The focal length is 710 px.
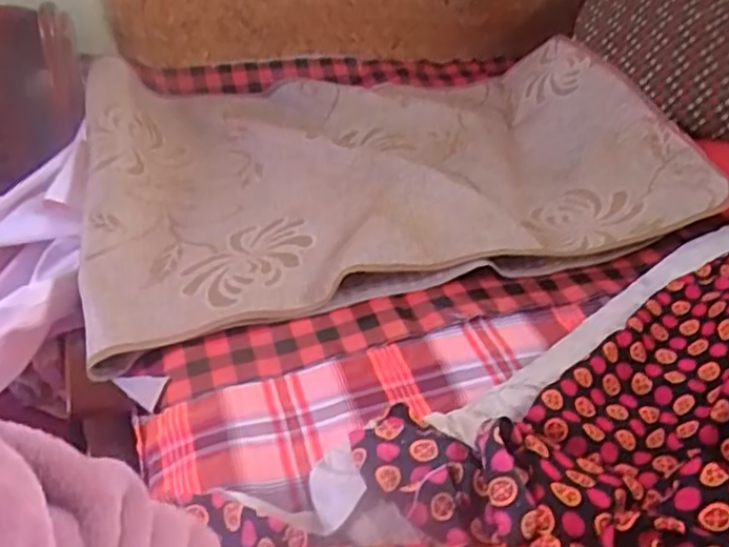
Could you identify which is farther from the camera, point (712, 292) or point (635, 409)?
point (712, 292)

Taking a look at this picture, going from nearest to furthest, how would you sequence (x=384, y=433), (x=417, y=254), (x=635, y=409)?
(x=384, y=433), (x=635, y=409), (x=417, y=254)

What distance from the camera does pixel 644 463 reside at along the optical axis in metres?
0.685

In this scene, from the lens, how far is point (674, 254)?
1.045 m

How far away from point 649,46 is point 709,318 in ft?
2.194

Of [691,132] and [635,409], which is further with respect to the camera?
[691,132]

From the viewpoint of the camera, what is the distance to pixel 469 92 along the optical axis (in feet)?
5.050

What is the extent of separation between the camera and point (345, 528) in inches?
23.00

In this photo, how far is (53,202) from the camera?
1.107m

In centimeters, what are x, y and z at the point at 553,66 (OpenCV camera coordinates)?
(38.2, -41.7, 141.1)

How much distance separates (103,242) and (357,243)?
366 mm

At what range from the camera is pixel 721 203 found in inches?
41.97

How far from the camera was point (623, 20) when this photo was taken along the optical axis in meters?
1.364

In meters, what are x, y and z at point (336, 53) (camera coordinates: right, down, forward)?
(-0.061, -0.480, 1.546)

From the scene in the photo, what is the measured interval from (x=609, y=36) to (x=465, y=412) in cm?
95.8

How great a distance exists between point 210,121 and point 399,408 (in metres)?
0.827

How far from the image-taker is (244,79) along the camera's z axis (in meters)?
1.467

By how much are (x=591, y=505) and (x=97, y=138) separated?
939mm

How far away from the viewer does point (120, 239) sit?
3.397 feet

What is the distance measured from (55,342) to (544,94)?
0.992 m

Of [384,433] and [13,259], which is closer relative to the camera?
[384,433]

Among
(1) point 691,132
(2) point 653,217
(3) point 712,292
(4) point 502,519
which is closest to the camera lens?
(4) point 502,519

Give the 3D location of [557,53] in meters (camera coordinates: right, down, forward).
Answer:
(0.395, -0.452, 1.434)
